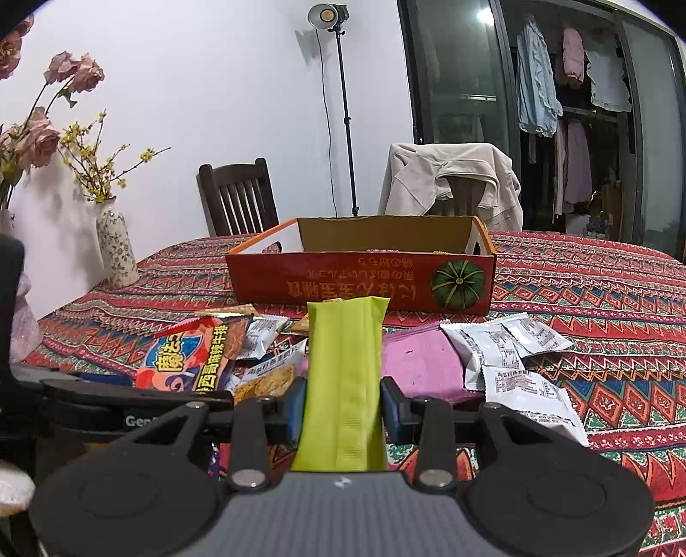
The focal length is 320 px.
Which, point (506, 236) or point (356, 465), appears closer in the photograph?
point (356, 465)

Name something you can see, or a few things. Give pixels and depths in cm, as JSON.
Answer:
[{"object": "red cardboard box", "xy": [360, 279], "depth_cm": 34.8}, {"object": "lime-green foil packet", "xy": [343, 364], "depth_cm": 14.0}]

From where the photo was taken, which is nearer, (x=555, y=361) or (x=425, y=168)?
(x=555, y=361)

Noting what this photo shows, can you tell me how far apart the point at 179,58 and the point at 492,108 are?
1.819 meters

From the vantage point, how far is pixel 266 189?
1236 mm

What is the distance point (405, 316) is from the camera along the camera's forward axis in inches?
13.51

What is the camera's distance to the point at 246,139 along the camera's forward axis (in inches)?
43.59

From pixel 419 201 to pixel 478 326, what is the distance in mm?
992

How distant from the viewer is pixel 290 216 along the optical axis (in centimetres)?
149.4

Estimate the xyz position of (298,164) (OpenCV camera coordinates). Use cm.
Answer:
(-23.0, -73.4, 148.5)

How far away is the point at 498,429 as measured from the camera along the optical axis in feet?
0.236

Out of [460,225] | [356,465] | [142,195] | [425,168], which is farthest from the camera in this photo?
[425,168]

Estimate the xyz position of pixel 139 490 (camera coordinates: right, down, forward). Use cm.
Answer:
(-3.8, 3.4, 4.4)

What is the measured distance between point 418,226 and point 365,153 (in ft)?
4.826

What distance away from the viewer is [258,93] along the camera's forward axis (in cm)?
112.3

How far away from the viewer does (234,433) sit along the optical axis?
7.2 centimetres

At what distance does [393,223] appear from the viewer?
0.528 m

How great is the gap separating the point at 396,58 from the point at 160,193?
1.652m
